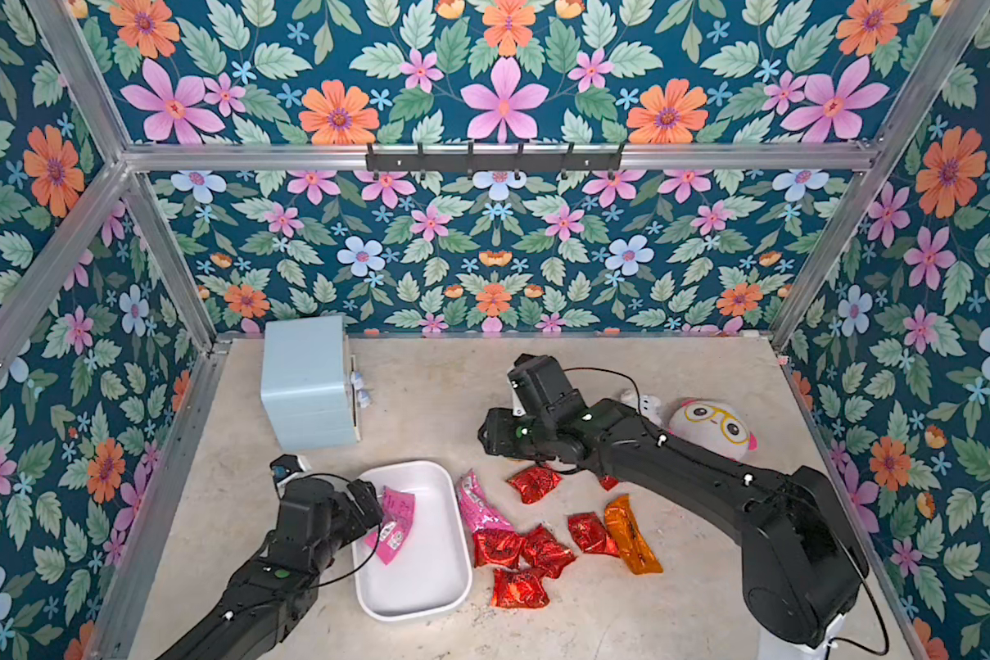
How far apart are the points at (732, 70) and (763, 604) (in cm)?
74.5
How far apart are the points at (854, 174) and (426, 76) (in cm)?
70.7
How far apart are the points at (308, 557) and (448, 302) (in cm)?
66.0
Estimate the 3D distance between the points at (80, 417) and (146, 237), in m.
0.341
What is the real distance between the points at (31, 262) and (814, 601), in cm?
96.2
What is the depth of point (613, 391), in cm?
112.7
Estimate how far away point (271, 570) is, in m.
0.656
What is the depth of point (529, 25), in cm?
81.3
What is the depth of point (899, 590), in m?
0.937
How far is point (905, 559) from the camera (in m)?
0.929
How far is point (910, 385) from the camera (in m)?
0.918
